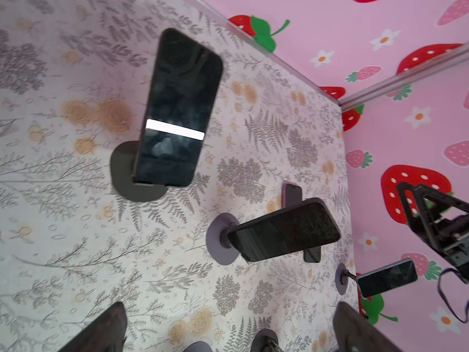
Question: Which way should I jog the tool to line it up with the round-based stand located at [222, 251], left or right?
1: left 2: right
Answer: 1

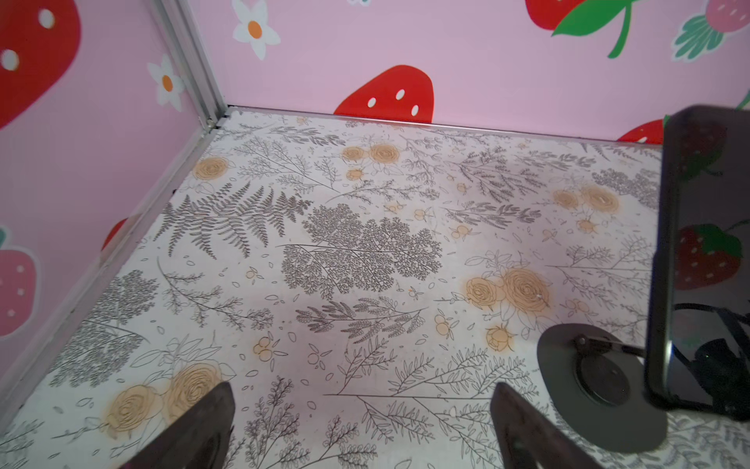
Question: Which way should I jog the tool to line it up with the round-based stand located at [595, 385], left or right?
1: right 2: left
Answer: 1

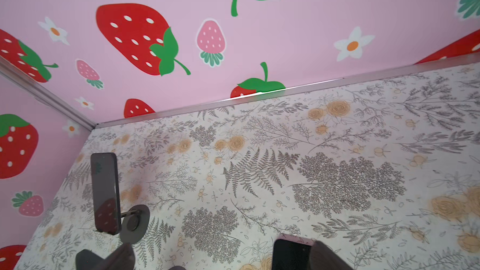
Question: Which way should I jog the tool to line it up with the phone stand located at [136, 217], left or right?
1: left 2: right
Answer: 1

